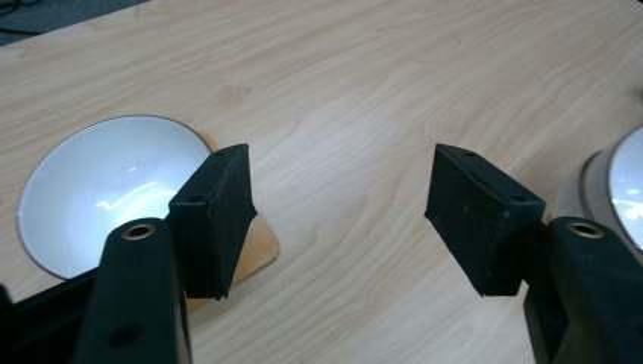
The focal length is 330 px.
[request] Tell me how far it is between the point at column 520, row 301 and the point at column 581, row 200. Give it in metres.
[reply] Approximately 0.088 m.
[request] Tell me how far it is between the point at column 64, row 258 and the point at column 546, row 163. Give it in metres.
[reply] Approximately 0.399 m.
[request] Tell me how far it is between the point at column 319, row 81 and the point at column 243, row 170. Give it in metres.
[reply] Approximately 0.267 m.
